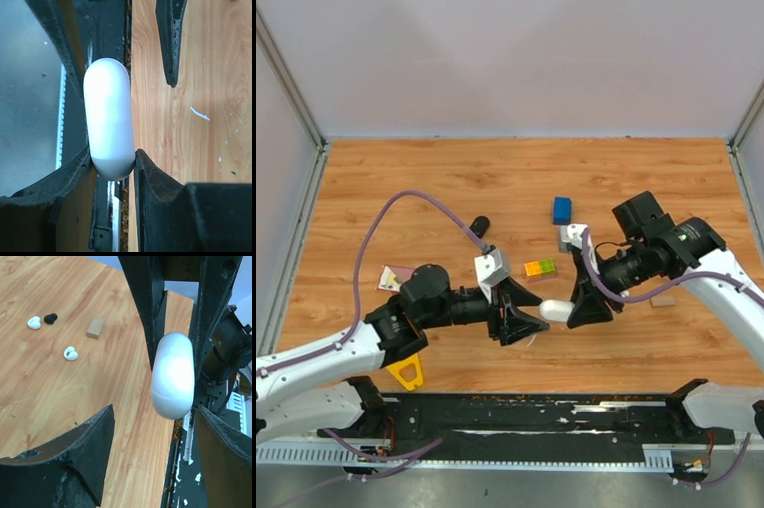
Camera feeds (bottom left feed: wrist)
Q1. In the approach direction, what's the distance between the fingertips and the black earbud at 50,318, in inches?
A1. Something like 11.5 in.

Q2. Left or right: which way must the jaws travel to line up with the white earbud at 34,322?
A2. Confirmed: left.

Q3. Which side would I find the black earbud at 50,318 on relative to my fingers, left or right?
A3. That's left.

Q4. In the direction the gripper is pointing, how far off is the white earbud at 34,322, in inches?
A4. I'd say 10.7 in.

